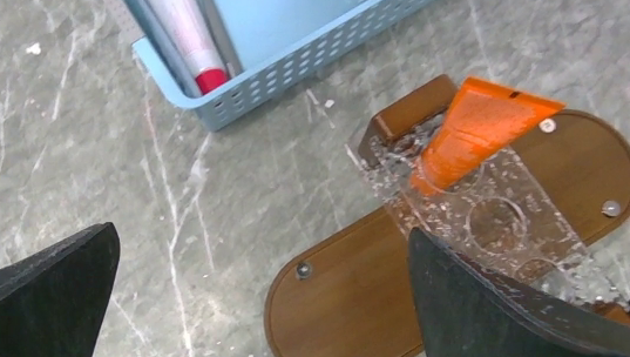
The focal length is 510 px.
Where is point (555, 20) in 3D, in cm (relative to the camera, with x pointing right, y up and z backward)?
(20.9, 13.8, -45.4)

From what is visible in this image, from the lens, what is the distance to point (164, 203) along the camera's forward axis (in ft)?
1.304

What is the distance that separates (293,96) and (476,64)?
0.521ft

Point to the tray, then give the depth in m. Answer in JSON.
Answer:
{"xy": [349, 327], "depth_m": 0.358}

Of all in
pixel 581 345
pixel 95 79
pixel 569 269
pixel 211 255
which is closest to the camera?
pixel 581 345

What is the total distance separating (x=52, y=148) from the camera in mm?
403

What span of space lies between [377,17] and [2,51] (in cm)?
32.1

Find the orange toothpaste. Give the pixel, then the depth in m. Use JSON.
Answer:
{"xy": [476, 129], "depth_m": 0.271}

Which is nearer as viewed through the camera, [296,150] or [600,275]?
[600,275]

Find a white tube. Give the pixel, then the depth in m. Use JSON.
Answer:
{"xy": [178, 5], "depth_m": 0.412}

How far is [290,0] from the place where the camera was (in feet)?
1.449

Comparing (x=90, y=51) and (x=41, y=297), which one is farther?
(x=90, y=51)

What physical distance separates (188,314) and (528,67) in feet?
1.135

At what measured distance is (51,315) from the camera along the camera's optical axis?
0.103 meters

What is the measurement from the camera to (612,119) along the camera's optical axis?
0.435 metres

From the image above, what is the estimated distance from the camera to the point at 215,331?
377mm

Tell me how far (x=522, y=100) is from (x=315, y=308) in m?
0.199

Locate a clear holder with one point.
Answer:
(501,228)

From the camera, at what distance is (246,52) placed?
42.6cm

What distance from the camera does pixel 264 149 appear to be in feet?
1.352

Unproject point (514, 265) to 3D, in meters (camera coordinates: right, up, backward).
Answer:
(0.121, -0.053, -0.316)
